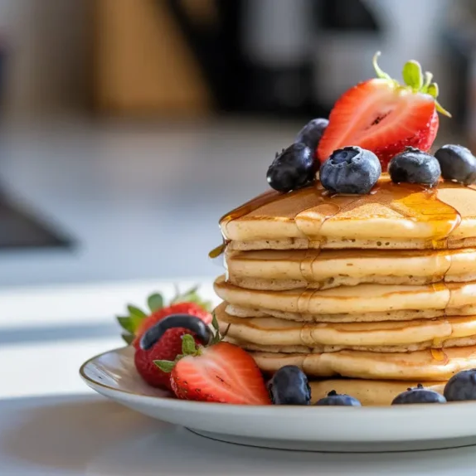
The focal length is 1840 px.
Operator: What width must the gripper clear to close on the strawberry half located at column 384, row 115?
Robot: approximately 1.4 in
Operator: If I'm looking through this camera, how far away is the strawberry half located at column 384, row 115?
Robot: approximately 26.6 in
